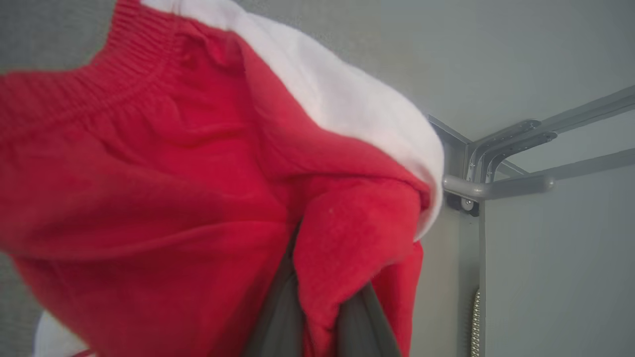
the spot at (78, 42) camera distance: 0.131 m
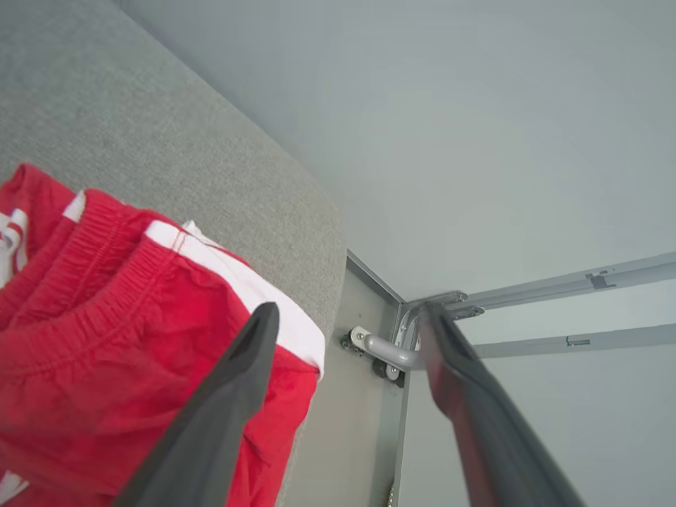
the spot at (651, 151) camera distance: 0.399 m
